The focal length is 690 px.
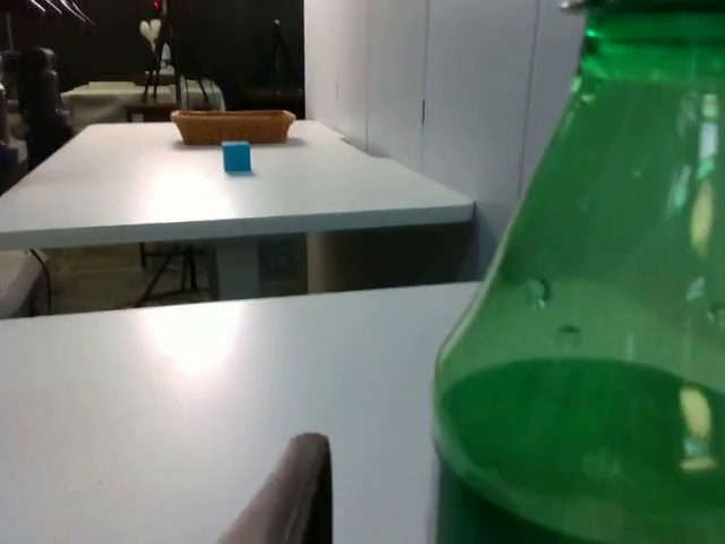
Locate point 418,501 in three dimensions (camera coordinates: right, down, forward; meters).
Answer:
(0.030, 0.110, 0.363)

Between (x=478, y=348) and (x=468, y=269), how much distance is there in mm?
982

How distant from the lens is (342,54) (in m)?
1.902

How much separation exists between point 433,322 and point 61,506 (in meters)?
0.345

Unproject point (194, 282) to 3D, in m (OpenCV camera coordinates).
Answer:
(-0.659, -0.036, 2.730)

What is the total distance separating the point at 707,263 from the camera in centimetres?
9.5

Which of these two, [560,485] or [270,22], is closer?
[560,485]

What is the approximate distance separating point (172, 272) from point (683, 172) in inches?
118.45

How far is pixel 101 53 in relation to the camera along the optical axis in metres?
4.100

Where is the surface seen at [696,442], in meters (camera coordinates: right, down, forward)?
(0.046, 0.021, 0.095)

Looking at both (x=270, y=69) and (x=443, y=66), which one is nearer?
(x=443, y=66)

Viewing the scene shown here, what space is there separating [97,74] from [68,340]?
158.92 inches

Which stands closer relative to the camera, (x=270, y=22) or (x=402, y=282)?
(x=402, y=282)

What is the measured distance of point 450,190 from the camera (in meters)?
1.147

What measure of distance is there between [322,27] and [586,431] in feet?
7.258

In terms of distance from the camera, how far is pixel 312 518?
8.4 cm

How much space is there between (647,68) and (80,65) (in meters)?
4.522

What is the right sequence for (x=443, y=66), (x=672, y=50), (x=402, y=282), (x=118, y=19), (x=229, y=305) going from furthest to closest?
(x=118, y=19)
(x=402, y=282)
(x=443, y=66)
(x=229, y=305)
(x=672, y=50)

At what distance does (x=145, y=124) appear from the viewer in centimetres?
221.9

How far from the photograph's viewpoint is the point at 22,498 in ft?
1.181

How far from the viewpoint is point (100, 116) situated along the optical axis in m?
3.788

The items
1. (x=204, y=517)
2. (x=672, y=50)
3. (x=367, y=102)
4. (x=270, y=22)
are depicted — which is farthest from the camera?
(x=270, y=22)

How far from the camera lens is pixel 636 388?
98 mm
